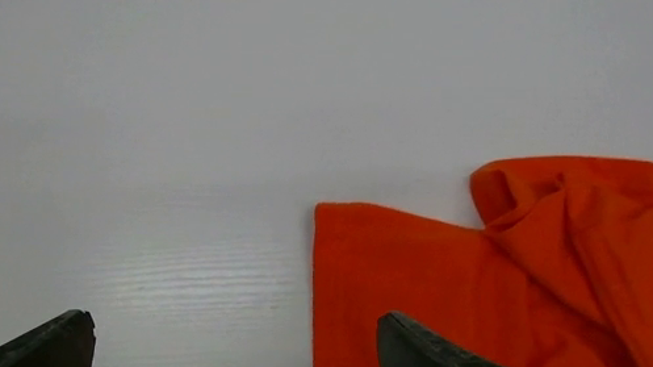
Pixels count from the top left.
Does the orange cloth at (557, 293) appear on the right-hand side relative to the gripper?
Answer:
yes
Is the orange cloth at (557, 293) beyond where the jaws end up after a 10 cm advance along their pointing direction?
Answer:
no
